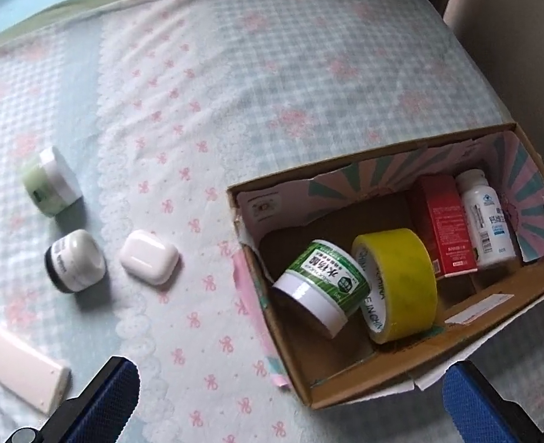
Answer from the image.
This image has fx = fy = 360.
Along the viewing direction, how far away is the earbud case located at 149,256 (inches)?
13.4 inches.
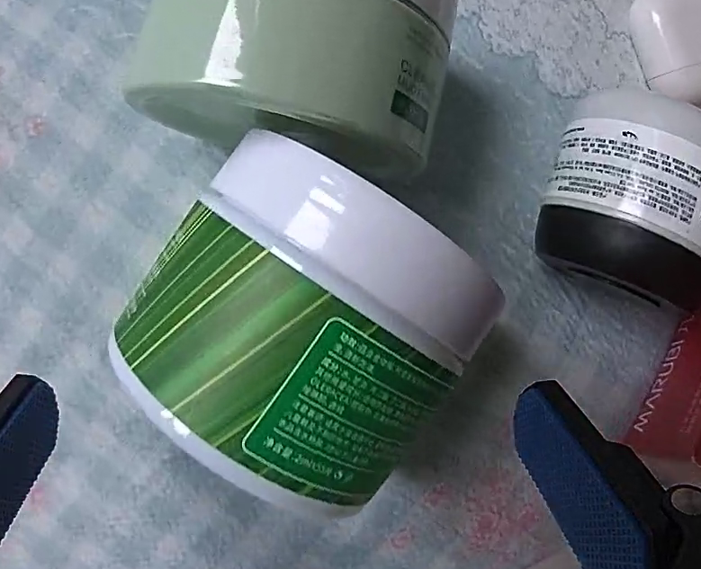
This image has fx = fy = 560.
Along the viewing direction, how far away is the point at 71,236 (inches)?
5.5 inches.
